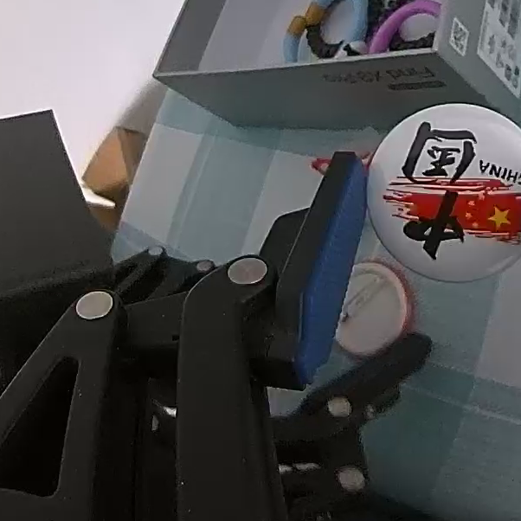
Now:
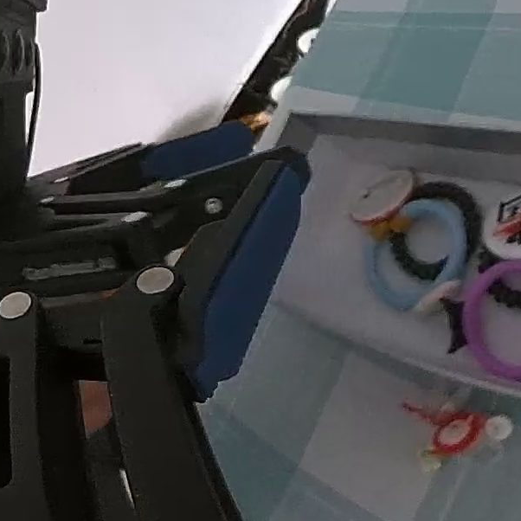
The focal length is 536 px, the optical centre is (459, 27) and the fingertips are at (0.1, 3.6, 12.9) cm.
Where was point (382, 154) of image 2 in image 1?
out of view
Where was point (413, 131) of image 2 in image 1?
out of view
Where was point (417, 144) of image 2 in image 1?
out of view
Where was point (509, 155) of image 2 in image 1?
out of view
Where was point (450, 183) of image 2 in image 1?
out of view
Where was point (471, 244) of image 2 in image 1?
[373, 16]
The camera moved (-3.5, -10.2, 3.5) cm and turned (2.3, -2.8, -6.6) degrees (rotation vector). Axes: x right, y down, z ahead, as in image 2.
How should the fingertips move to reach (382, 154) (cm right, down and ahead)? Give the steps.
Same point in image 1: out of view, so can't triangulate
Depth by eye ~ 27.9 cm
Right of the camera ~ -4.1 cm
Down from the camera ~ 6.8 cm
Offset = (right, down, depth) - fingertips = (-4.1, 6.8, 27.9) - (0.1, 3.6, 12.9) = (-4.2, 3.2, 15.0) cm
Between the fingers? no
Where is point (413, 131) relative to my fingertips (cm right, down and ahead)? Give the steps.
Same point in image 1: out of view, so can't triangulate
Depth by eye ~ 23.7 cm
Right of the camera = (x - centre x) * depth / focal length = (413 - 459) * 23.7 / 536 = -2.0 cm
Down from the camera = (y - centre y) * depth / focal length = (131 - 27) * 23.7 / 536 = 4.6 cm
Offset = (right, down, depth) - fingertips = (-2.0, 4.6, 23.7) - (0.1, 3.6, 12.9) = (-2.1, 1.0, 10.8) cm
Between the fingers? no
